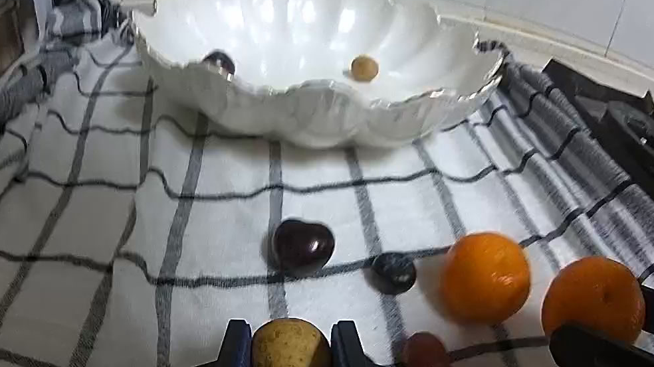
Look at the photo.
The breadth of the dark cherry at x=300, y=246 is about 29 mm.
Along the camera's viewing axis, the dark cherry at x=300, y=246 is 186 mm out.
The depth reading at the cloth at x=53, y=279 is 182 mm.
